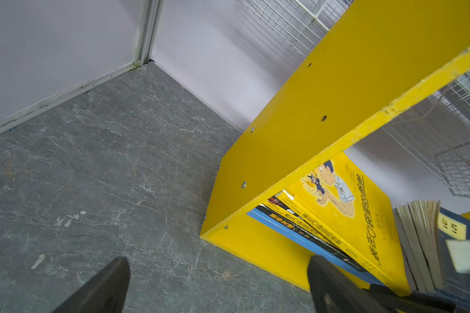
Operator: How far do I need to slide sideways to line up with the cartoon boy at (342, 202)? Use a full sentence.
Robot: Measured sideways from the fingers, the position of the cartoon boy at (342, 202) is 17.5 cm to the right.
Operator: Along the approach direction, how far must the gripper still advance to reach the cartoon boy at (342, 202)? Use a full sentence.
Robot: Along where the gripper points, the separation between its tips and the cartoon boy at (342, 202) is 14.0 cm.
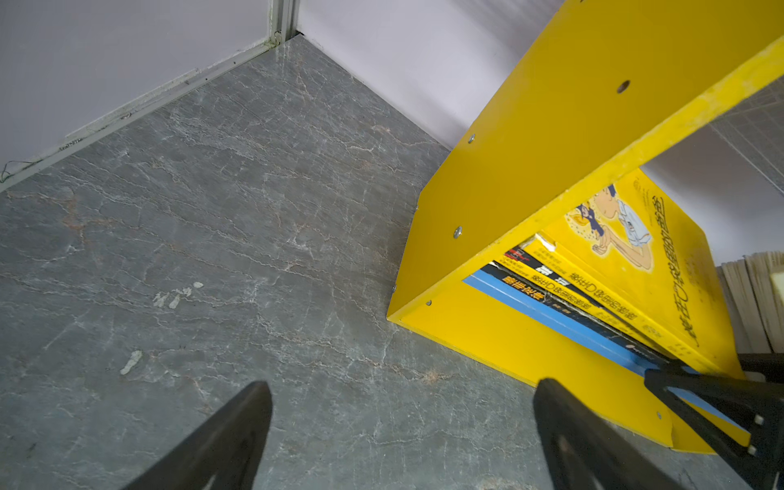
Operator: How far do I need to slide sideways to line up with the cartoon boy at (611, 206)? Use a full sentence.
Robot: Measured sideways from the fingers, the position of the cartoon boy at (611, 206) is 17.5 cm to the right.
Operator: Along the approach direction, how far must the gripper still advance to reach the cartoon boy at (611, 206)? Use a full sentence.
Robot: Along where the gripper points, the separation between its tips and the cartoon boy at (611, 206) is 14.9 cm.
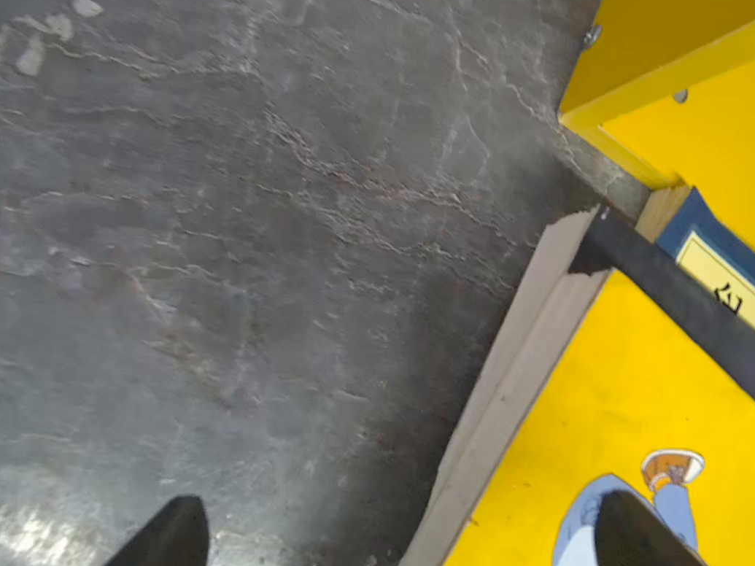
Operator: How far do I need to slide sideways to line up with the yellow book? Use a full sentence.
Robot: Measured sideways from the fingers, the position of the yellow book is 7.6 cm to the right.
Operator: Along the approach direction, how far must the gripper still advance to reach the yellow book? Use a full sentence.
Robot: Along where the gripper points, the separation between its tips and the yellow book is 4.7 cm.
